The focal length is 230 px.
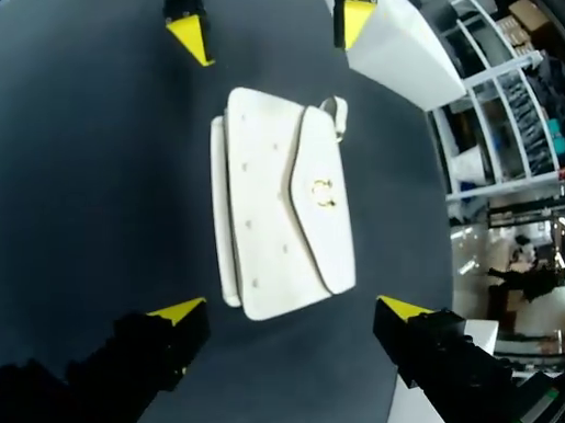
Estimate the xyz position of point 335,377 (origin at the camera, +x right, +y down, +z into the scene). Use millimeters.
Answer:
(72, 234, 261)

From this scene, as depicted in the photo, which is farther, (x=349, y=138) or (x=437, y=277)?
(x=437, y=277)

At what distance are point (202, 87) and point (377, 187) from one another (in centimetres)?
29.3

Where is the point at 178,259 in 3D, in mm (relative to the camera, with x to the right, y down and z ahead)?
(-98, 44, 201)

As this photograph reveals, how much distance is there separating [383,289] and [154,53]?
466 millimetres

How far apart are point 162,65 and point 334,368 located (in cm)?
45.0

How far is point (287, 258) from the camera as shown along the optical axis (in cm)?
19.1

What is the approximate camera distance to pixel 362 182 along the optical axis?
333mm

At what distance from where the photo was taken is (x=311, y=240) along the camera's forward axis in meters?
0.200

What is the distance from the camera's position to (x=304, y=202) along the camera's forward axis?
20.3cm

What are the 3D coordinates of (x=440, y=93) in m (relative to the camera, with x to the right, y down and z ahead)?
(0.383, -0.293, 0.421)

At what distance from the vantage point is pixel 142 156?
19.5 cm

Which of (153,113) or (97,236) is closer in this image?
(97,236)

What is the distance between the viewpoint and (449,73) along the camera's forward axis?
1.135 ft

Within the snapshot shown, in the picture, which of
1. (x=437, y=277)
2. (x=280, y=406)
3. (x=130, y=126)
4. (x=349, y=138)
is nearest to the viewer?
(x=130, y=126)

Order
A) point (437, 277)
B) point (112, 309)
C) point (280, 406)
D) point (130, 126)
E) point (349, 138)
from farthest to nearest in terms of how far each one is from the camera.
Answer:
1. point (437, 277)
2. point (349, 138)
3. point (280, 406)
4. point (130, 126)
5. point (112, 309)

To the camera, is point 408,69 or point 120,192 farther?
point 408,69

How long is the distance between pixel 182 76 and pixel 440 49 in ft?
1.915

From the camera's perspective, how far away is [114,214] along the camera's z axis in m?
0.176

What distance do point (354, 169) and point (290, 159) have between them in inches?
6.27

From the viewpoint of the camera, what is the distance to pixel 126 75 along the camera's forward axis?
0.189 metres

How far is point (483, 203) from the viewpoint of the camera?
1755mm

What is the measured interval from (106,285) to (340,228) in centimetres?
23.3
